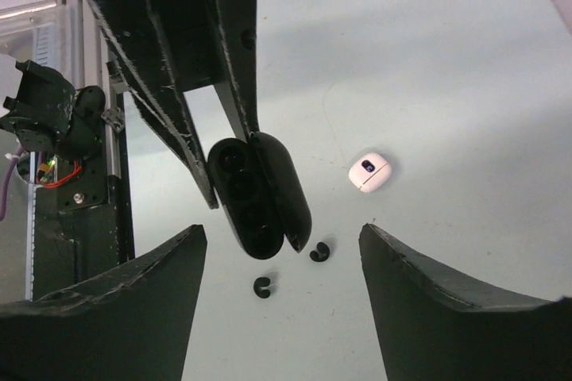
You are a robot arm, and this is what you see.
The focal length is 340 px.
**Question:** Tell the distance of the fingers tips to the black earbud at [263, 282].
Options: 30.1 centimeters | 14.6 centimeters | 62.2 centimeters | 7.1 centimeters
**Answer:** 30.1 centimeters

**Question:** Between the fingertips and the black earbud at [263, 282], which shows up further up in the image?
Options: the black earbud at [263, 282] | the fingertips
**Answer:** the fingertips

